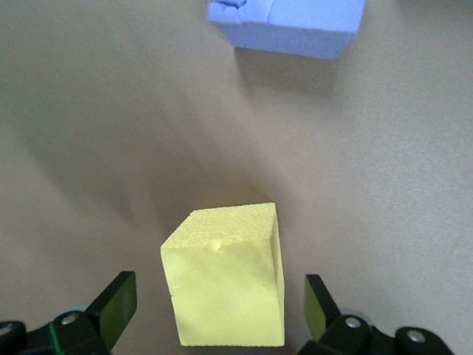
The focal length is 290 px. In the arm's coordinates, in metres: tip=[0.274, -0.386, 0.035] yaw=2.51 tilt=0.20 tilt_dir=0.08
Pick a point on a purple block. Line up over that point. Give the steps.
Purple block: at (287, 25)
Where the gripper would land: (220, 289)
Error right in the image ≈ 0.036 m
Error up in the image ≈ 0.133 m
Image right, in the arm's axes = (cos(yaw), sin(yaw)) = (cos(2.51), sin(2.51)) = (-0.807, 0.590)
Image up, in the arm's axes = (-sin(yaw), cos(yaw)) = (-0.590, -0.807)
Move = error right × image right + error up × image up = 0.036 × (-0.807, 0.590) + 0.133 × (-0.590, -0.807) = (-0.108, -0.086) m
New position = tip + move = (0.274, -0.386) + (-0.108, -0.086) = (0.166, -0.472) m
Length of the move = √((-0.108)² + (-0.086)²) = 0.138 m
Lined up before the move (within 0.02 m)? 0.138 ≥ 0.02, so no
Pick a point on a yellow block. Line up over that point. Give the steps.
Yellow block: at (225, 285)
Where the gripper would land: (220, 289)
Error right in the image ≈ 0.006 m
Error up in the image ≈ 0.012 m
Image right, in the arm's axes = (cos(yaw), sin(yaw)) = (cos(2.51), sin(2.51)) = (-0.807, 0.590)
Image up, in the arm's axes = (-sin(yaw), cos(yaw)) = (-0.590, -0.807)
Move = error right × image right + error up × image up = 0.006 × (-0.807, 0.590) + 0.012 × (-0.590, -0.807) = (-0.012, -0.006) m
New position = tip + move = (0.274, -0.386) + (-0.012, -0.006) = (0.262, -0.392) m
Length of the move = √((-0.012)² + (-0.006)²) = 0.013 m
Lined up before the move (within 0.02 m)? 0.013 < 0.02, so yes
